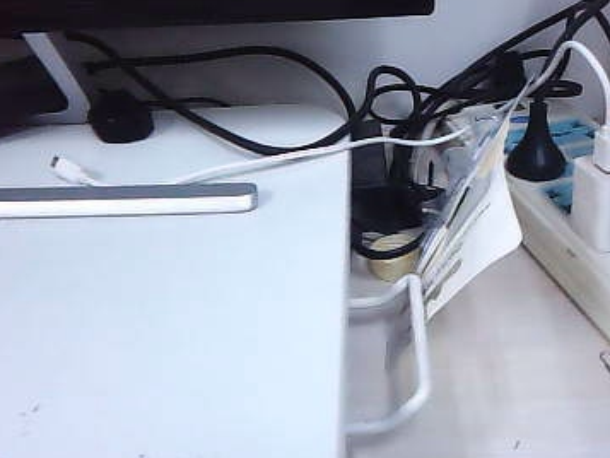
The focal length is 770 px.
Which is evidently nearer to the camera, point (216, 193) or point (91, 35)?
point (216, 193)

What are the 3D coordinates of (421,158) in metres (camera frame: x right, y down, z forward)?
(0.076, -0.047, 0.506)

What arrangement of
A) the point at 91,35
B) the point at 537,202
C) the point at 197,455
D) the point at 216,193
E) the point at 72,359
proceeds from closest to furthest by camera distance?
the point at 197,455 → the point at 72,359 → the point at 216,193 → the point at 537,202 → the point at 91,35

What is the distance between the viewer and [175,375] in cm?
29.7

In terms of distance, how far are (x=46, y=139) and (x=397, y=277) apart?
245 millimetres

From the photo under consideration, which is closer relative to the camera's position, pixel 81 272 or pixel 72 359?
pixel 72 359

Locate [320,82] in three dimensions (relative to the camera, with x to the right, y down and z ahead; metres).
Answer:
(0.011, -0.109, 0.579)

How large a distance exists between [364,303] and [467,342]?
55mm

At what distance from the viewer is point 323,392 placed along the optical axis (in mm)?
280

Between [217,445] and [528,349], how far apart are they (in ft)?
0.57

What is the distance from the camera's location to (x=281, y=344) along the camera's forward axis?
0.31m

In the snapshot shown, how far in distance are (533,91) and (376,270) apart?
0.501 feet

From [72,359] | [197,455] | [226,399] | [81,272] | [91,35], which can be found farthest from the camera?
[91,35]

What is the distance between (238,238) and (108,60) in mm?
226

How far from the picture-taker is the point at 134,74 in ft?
1.76

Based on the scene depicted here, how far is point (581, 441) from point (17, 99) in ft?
1.27

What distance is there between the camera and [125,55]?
22.03 inches

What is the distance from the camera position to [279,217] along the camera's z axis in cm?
39.6

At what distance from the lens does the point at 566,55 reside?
479 millimetres

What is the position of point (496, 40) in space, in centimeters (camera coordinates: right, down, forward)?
(14.5, -14.3, 57.5)

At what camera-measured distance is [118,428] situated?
276mm

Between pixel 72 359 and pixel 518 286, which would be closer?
pixel 72 359

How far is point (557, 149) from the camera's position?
464mm
